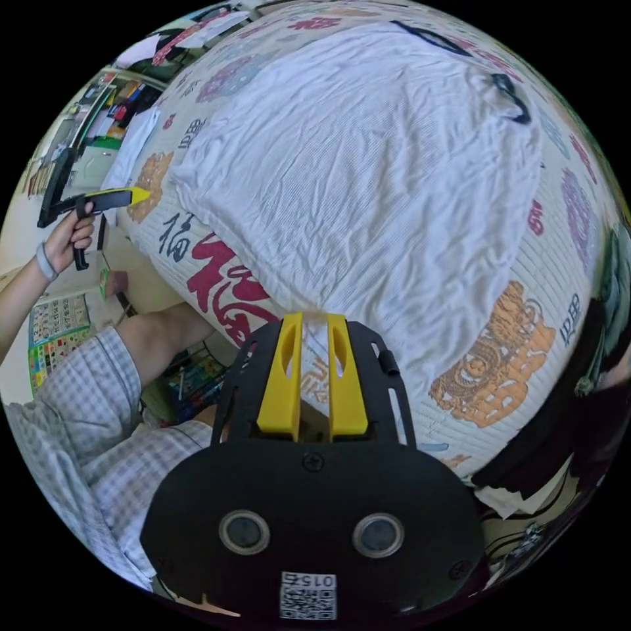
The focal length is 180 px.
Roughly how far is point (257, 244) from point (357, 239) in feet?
0.328

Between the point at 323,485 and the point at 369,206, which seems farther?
the point at 369,206

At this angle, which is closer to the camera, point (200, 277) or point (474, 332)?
point (474, 332)

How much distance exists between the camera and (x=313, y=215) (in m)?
0.154

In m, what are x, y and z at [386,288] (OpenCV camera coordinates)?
(0.060, -0.029, 0.154)

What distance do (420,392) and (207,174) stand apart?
36.0 centimetres

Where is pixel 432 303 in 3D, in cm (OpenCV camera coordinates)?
(10.2, -1.6, 14.5)

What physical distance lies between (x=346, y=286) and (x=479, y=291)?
0.126m

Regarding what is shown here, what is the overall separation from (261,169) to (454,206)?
7.59 inches

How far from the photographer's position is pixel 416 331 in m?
0.155

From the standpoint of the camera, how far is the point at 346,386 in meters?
0.073

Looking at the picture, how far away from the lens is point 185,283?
22.4cm

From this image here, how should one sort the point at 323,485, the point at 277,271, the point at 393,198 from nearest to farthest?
the point at 323,485
the point at 393,198
the point at 277,271

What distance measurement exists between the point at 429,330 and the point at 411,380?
5.3cm

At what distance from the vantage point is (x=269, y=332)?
0.329 feet

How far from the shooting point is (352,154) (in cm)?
12.8

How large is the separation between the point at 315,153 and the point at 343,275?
126mm

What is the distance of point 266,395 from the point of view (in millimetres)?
69

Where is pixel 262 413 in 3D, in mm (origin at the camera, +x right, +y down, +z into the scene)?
(-21, 34, 63)

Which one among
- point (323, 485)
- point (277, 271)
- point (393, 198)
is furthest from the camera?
point (277, 271)

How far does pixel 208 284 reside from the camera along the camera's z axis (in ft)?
0.683

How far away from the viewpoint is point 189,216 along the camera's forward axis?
195mm

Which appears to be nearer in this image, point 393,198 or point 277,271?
point 393,198
